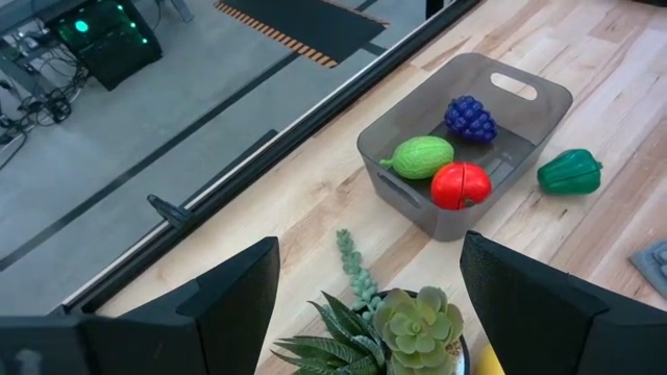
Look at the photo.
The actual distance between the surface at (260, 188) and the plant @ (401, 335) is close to 278 mm.
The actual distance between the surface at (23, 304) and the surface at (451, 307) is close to 1941 mm.
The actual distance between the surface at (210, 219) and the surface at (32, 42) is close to 2797 mm.
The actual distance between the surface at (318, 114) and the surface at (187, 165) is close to 1481 mm.
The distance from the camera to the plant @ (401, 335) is 245 mm.
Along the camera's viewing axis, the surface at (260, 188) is 452 mm out.
